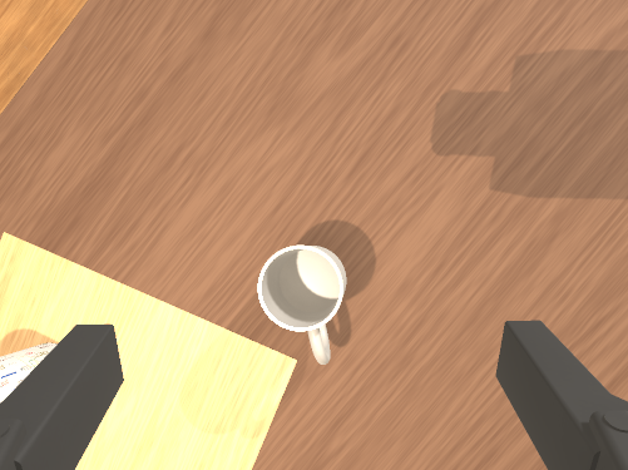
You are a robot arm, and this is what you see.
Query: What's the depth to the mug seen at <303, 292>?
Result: About 47 cm.
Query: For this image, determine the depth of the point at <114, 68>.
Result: About 50 cm.
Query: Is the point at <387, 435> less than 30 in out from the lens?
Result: Yes.
